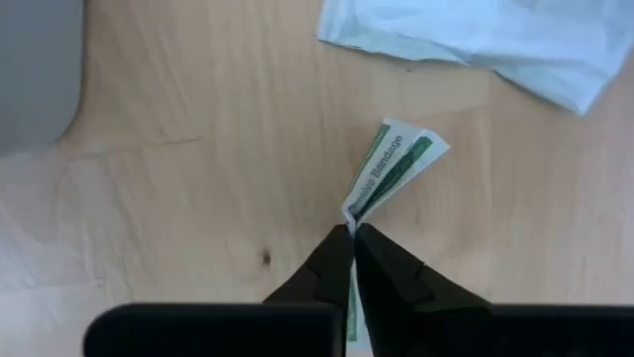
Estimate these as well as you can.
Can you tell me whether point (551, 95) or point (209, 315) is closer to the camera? Point (209, 315)
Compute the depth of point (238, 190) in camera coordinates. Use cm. 11.2 cm
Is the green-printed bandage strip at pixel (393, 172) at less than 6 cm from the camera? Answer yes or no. No
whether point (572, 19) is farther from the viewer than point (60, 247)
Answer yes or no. No
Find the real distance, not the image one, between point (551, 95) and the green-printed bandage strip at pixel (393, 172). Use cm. 5.4 cm
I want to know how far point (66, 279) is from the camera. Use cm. 11.9 cm
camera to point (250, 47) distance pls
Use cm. 10.0 cm
